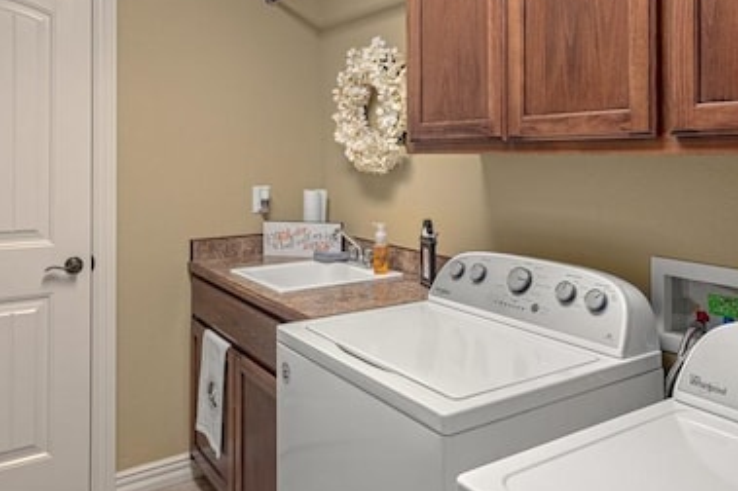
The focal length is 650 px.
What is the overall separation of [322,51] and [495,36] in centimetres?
155

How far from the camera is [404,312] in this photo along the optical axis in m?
1.82

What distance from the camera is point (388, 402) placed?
4.16ft

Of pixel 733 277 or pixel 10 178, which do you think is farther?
pixel 10 178

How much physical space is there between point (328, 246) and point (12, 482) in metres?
1.44

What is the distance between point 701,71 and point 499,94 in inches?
19.5

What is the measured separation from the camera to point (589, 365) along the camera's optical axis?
1381mm

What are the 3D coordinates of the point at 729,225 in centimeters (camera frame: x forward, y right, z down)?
(146, 80, -5)

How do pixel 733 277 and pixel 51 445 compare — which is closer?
pixel 733 277

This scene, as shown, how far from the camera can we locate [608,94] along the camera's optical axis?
127 cm

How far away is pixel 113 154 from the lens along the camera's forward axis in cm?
247

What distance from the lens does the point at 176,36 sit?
8.44 ft

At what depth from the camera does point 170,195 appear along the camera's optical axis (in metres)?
2.63

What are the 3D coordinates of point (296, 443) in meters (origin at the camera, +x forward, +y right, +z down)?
(1.61, -0.17, 0.47)

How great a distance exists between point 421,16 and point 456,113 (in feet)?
1.03

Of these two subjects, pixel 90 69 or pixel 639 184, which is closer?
pixel 639 184

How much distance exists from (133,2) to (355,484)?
200 cm

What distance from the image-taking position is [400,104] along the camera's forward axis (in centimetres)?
234

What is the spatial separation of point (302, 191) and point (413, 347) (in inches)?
62.3

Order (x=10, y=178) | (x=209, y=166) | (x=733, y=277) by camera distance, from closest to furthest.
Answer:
(x=733, y=277), (x=10, y=178), (x=209, y=166)

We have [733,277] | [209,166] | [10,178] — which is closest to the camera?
[733,277]

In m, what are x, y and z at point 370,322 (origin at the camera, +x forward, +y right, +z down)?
(1.72, 0.00, 0.20)

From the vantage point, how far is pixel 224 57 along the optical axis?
8.85 feet
